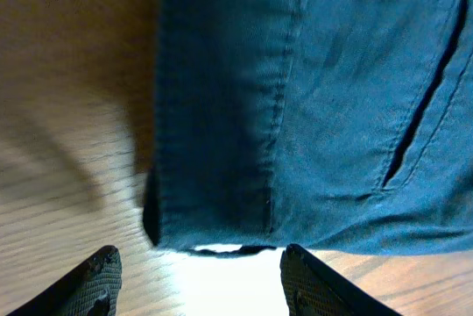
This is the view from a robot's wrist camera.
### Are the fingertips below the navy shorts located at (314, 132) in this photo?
yes

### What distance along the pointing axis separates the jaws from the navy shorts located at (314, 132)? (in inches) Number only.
0.8

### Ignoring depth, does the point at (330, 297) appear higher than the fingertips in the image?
no

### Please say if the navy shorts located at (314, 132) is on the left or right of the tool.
right

